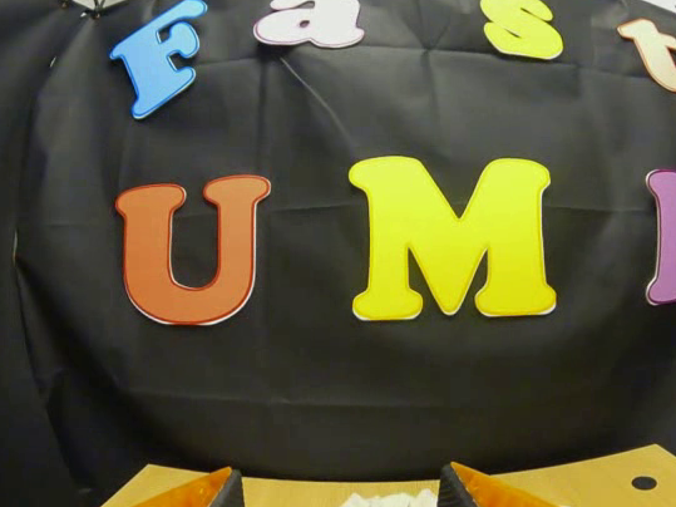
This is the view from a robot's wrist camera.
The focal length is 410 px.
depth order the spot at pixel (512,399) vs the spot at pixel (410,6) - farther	the spot at pixel (410,6)
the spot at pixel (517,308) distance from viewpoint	23 inches
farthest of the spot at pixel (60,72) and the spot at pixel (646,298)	the spot at pixel (60,72)
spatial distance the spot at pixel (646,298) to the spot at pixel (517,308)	11 inches
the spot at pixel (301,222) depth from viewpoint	26 inches
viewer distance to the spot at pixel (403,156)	26 inches
